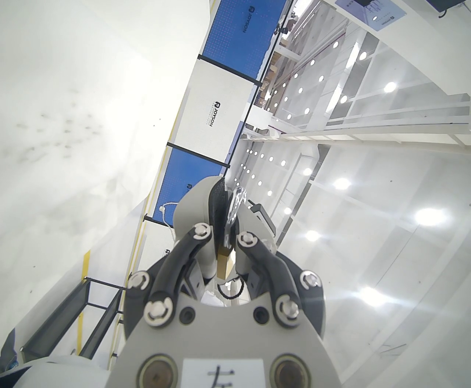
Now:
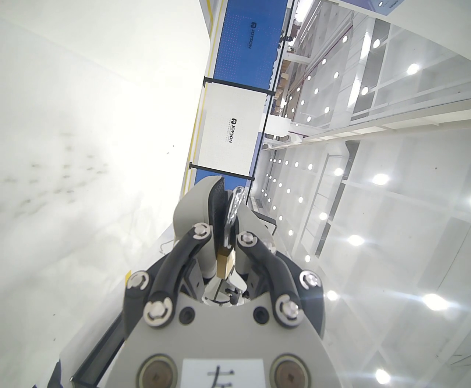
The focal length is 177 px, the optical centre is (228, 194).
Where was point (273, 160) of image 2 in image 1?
[249, 151]
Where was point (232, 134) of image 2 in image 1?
[213, 118]
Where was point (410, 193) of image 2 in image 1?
[365, 199]
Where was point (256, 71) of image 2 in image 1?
[246, 58]
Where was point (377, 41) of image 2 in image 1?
[364, 53]
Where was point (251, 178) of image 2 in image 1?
[227, 165]
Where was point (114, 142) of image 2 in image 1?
[111, 105]
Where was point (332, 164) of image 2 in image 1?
[302, 164]
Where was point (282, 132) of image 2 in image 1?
[262, 125]
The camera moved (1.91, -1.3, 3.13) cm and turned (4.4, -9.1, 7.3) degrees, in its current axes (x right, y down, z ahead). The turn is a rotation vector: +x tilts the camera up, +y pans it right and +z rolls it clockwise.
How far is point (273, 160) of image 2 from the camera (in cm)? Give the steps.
Same point in image 1: (249, 151)
Lens distortion: small
Without the rotation = (249, 151) rotated by (-4.4, 9.1, -7.3) degrees = (273, 160)
Disparity in x = 273 − 273 = 0 px, too small to triangulate
Estimated depth ≈ 703.3 cm
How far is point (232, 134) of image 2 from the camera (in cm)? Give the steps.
Same point in image 1: (213, 118)
Lens distortion: small
Without the rotation = (213, 118) rotated by (-4.4, 9.1, -7.3) degrees = (233, 135)
Disparity in x = 233 − 232 = 1 px, too small to triangulate
Estimated depth ≈ 289.2 cm
